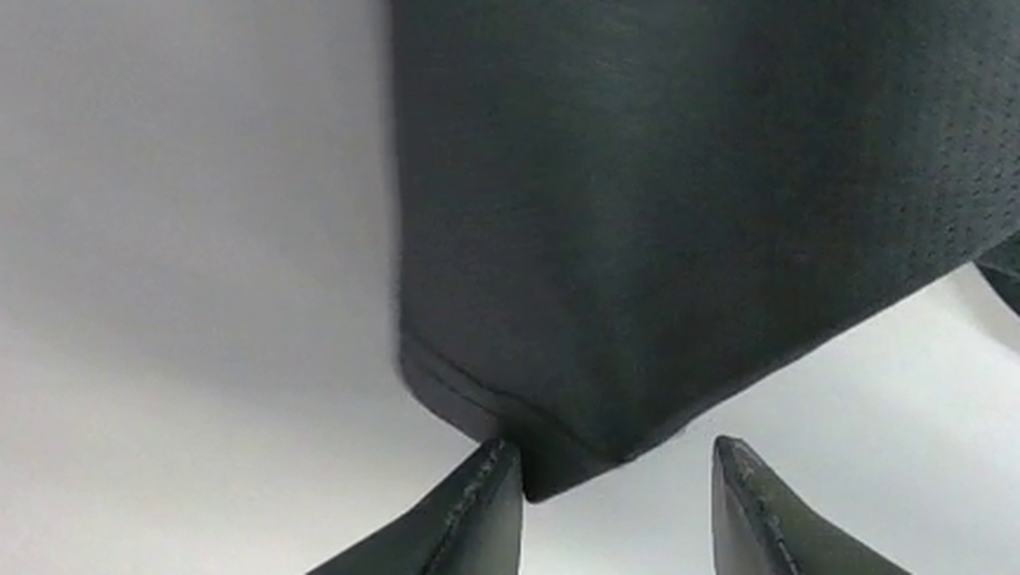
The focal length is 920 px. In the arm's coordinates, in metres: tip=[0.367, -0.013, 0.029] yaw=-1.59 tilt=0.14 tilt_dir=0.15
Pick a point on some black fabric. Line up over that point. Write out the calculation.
Black fabric: pixel (754, 50)
Going straight down, the gripper lands at: (614, 459)
Offset right in the image ≈ 0.017 m
Offset up in the image ≈ 0.069 m
Image right, in the arm's axes = (cos(yaw), sin(yaw)) = (cos(-1.59), sin(-1.59)) = (-0.019, -1.000)
Image up, in the arm's axes = (-sin(yaw), cos(yaw)) = (1.000, -0.019)
Move = offset right × image right + offset up × image up = 0.017 × (-0.019, -1.000) + 0.069 × (1.000, -0.019) = (0.069, -0.018) m
Goal = tip + move = (0.367, -0.013) + (0.069, -0.018) = (0.436, -0.031) m
Distance to move = √(0.069² + (-0.018)²) = 0.071 m
Lined up before moving (within 0.02 m)? 0.071 ≥ 0.02, so no
